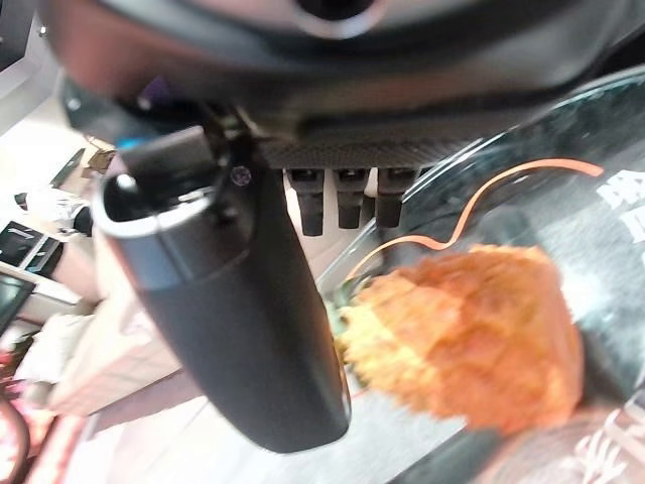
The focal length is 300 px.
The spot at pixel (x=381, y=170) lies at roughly 121 mm from the camera.
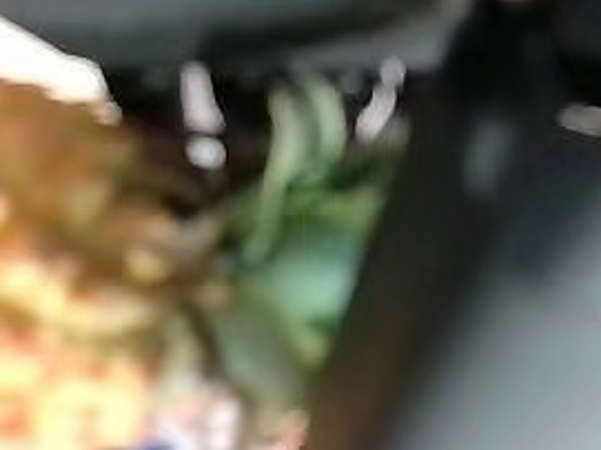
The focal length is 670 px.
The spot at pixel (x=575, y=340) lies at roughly 53 mm from the camera.
